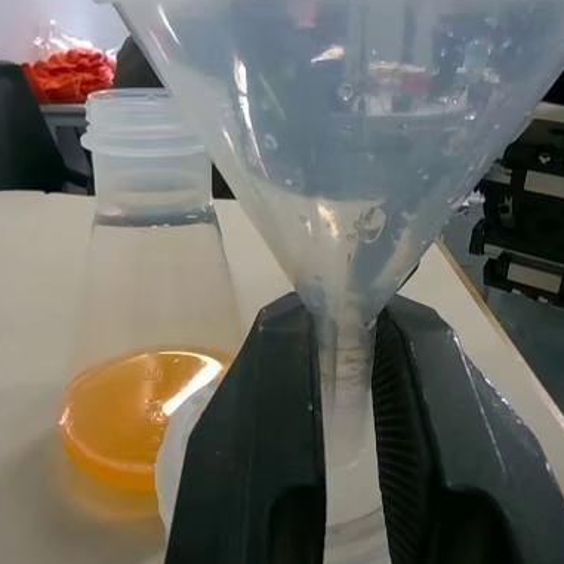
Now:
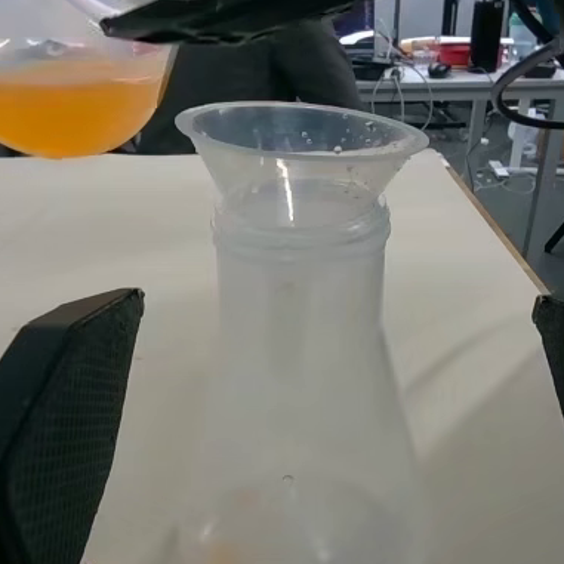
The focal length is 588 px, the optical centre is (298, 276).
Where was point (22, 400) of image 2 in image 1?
on the gripper
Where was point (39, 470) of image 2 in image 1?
on the gripper
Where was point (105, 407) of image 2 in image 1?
on the gripper
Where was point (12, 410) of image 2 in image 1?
on the gripper
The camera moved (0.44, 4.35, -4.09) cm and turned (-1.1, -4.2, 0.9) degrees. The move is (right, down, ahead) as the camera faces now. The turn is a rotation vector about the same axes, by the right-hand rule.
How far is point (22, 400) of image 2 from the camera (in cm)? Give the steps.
Same point in image 1: it moves with the camera, so can't triangulate
Depth ≈ 6.2 cm
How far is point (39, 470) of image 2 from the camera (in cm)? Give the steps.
Same point in image 1: it moves with the camera, so can't triangulate
Depth ≈ 6.3 cm
